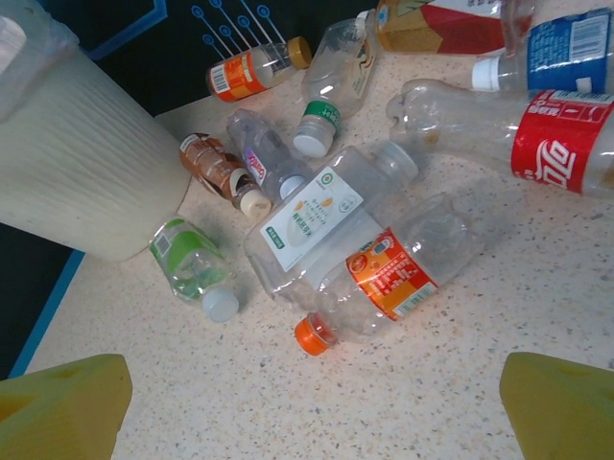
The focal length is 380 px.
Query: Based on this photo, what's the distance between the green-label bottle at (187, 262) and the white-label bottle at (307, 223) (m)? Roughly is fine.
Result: 0.14 m
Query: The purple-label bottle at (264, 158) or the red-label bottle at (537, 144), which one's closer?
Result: the red-label bottle
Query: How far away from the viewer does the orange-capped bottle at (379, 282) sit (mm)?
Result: 258 mm
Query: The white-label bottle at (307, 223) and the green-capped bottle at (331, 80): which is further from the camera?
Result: the green-capped bottle
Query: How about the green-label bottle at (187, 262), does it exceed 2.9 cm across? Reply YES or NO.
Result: YES
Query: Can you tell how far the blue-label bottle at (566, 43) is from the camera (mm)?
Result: 253 mm
